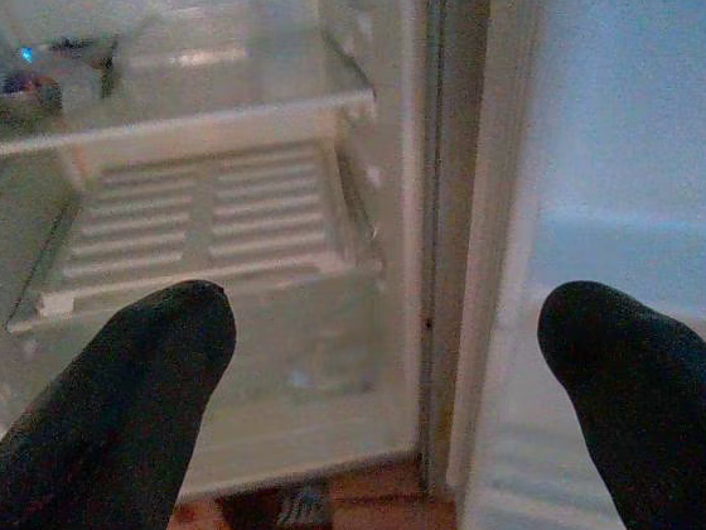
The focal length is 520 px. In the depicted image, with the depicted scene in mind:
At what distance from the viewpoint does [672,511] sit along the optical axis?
6.7 centimetres

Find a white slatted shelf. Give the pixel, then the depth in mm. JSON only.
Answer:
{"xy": [190, 222], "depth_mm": 557}

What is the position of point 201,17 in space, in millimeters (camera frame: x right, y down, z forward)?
(-165, -269, 564)

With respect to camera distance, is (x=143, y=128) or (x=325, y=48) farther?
(x=325, y=48)

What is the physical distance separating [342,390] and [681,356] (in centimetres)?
61.7

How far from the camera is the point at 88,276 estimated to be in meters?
0.50

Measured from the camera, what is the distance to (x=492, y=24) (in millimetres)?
226

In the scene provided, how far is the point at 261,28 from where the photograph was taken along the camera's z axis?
21.25 inches

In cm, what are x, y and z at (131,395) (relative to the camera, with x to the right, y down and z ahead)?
(-2.8, 1.7, 6.5)

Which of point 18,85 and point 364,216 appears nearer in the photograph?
point 18,85

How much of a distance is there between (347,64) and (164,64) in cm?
16.7

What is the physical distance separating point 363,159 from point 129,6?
30.1 centimetres

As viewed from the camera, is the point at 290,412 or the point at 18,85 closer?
the point at 18,85

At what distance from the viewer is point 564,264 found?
273mm

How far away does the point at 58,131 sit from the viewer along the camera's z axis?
39.9 cm

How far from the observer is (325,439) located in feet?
2.04

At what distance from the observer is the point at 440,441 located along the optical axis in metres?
0.50

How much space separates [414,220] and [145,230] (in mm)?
306
